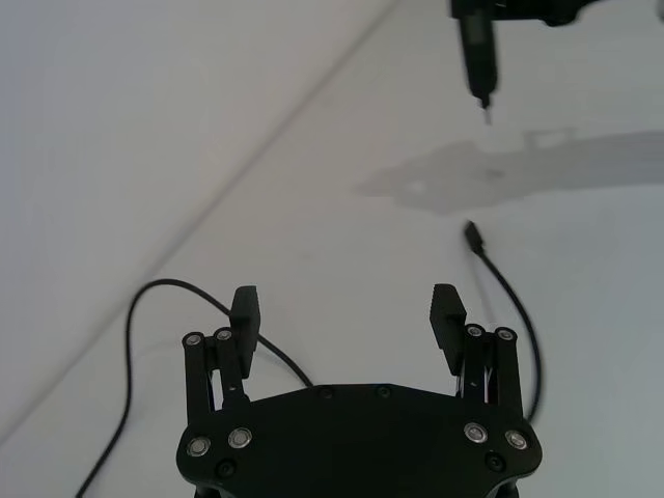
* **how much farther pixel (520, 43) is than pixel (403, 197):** 18 centimetres.
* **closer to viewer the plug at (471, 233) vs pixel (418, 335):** Pixel (418, 335).
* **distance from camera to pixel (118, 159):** 41 centimetres.
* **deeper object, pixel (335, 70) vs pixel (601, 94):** Pixel (335, 70).
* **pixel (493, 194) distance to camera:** 37 centimetres.
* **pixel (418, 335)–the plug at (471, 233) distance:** 10 centimetres.
